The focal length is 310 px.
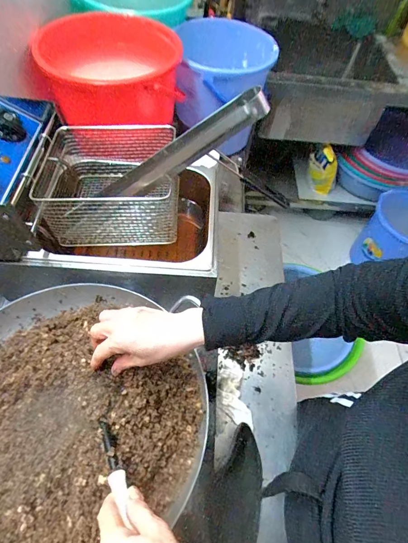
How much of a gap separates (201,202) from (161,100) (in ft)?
0.75

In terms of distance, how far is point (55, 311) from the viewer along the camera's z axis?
1.693ft

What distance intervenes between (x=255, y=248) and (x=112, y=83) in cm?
46.9

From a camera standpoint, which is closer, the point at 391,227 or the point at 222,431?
the point at 222,431

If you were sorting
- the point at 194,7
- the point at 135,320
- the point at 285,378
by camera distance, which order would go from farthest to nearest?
the point at 194,7 → the point at 285,378 → the point at 135,320

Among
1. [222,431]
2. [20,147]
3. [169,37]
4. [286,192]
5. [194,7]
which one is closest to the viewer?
[20,147]

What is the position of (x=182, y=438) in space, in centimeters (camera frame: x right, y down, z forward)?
(-2.9, 22.0, 40.7)

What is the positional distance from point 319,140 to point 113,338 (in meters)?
1.35

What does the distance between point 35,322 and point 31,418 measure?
0.515 feet

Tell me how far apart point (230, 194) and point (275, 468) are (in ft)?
2.27

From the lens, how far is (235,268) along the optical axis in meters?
0.73

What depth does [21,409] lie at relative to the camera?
1.334 feet

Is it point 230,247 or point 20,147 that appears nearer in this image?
point 20,147

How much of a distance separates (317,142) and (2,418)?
4.768 feet

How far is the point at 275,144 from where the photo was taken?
1436 mm

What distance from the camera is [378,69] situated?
3.806 feet

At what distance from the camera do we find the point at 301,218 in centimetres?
171.5

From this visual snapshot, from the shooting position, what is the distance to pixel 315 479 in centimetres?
35.7

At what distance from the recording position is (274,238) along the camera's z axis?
30.59 inches

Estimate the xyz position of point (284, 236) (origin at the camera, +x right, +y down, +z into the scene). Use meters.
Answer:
(0.458, -0.203, 1.763)

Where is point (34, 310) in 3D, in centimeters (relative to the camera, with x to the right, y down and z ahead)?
(-27.6, 6.3, 50.3)

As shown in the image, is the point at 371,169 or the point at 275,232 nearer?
the point at 275,232

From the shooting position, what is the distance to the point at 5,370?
42.9 centimetres
